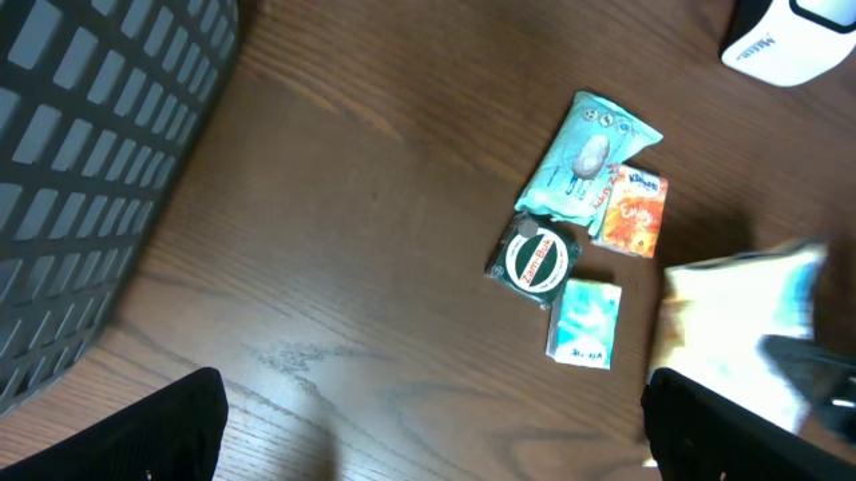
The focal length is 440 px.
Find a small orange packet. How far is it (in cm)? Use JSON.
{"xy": [629, 233], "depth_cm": 38.0}
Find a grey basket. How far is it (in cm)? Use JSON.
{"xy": [117, 64], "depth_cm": 20.8}
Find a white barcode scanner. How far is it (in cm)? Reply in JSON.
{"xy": [792, 35], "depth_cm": 37.6}
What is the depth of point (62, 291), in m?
0.250
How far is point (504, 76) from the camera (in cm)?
40.0
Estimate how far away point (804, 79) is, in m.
0.414
